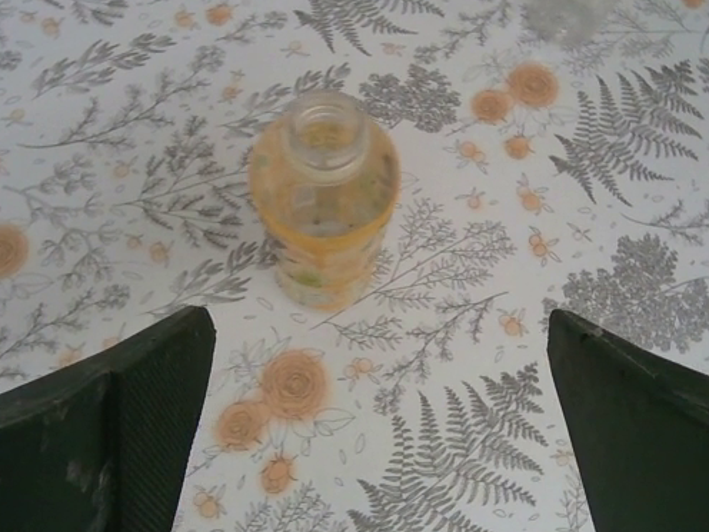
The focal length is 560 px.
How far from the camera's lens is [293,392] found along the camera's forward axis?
1.217 feet

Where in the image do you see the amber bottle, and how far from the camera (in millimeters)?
(325, 199), 209 millimeters

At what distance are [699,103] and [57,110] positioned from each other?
1.633 ft

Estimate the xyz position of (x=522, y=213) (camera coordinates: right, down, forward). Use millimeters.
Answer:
(124, -38, 407)

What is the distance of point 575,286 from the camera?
0.396 metres

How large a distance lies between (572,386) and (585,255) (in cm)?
29.7

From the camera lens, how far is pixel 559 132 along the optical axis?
16.72 inches

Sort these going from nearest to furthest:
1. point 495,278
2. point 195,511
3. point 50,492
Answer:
point 50,492 → point 195,511 → point 495,278

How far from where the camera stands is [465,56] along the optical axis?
437mm

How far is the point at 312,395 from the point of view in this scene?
37.1cm

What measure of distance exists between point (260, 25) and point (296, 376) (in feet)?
0.893

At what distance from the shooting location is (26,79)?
41.6 cm

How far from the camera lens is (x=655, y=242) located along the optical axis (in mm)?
406

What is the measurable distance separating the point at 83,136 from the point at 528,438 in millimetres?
376

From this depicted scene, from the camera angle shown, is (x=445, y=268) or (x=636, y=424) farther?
(x=445, y=268)

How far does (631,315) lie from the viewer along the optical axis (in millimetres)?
392

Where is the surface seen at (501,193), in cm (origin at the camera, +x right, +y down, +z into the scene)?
(10.9, -5.4, 41.0)

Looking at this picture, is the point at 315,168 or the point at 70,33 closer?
the point at 315,168
